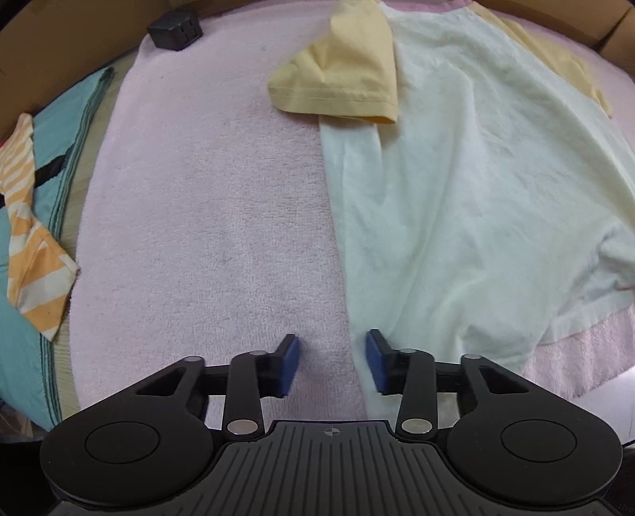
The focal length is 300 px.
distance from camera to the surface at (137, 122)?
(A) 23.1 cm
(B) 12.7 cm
(A)
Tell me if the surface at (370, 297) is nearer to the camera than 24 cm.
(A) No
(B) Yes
(B)
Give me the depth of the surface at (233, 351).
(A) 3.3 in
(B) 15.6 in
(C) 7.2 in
(C)
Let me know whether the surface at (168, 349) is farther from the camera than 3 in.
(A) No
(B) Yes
(B)
